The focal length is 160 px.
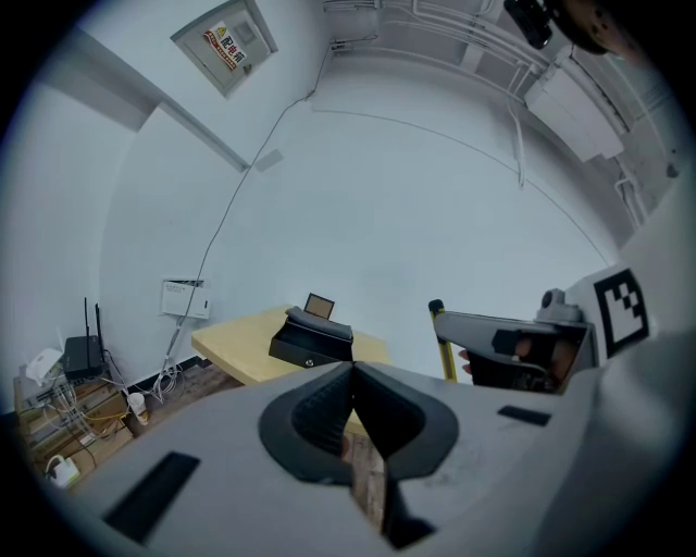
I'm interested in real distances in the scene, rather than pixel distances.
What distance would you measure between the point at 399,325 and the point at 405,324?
0.030 m

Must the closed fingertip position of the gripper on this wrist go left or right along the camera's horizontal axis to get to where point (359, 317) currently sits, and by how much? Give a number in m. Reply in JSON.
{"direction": "right", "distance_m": 0.046}

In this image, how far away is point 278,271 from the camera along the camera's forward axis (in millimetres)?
921

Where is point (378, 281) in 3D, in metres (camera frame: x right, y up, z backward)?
(0.157, -0.017, -0.862)

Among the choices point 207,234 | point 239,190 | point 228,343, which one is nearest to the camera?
point 228,343

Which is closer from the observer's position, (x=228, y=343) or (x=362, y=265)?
(x=228, y=343)

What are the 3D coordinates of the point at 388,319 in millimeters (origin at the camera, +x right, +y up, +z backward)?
(212, -223, -856)

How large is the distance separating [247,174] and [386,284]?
1.165 metres

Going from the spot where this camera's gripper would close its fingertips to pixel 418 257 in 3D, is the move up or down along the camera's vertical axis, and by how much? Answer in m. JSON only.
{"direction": "up", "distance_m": 0.165}

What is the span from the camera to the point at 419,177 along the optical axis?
0.835 m

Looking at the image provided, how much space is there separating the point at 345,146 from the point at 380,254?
0.739 m

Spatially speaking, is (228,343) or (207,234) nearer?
(228,343)

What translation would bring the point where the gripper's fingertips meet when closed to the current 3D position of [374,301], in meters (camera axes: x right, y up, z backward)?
(0.127, -0.074, -0.755)

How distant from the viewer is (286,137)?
88.4 centimetres

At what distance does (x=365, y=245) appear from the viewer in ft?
2.850

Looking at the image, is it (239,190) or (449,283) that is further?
(239,190)

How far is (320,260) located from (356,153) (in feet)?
2.307

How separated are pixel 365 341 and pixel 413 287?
374 mm

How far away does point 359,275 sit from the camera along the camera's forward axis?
2.863ft

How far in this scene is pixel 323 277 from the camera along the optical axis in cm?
89.3

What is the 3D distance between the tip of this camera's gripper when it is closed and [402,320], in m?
0.808

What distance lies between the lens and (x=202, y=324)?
0.876 metres

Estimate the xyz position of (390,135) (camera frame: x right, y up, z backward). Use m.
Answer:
(0.269, 0.928, -0.851)

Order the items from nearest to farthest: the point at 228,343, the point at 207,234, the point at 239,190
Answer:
the point at 228,343
the point at 207,234
the point at 239,190

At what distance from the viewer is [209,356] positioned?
0.312 m

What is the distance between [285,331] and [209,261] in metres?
0.807

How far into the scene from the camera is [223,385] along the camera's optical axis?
2.720 feet
